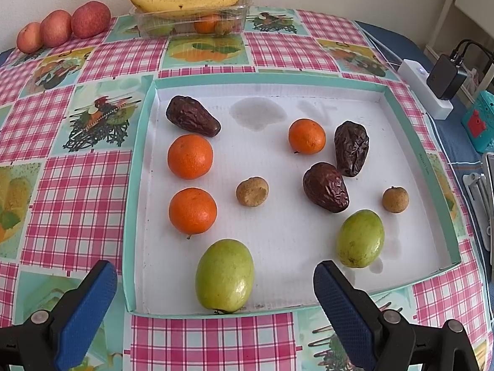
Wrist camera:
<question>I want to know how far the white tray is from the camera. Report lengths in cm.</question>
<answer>Approximately 20.3 cm.</answer>
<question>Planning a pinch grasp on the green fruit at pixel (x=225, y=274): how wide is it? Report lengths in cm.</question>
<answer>Approximately 3.7 cm.</answer>
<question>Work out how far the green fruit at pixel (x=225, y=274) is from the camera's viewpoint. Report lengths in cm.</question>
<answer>Approximately 15.6 cm.</answer>
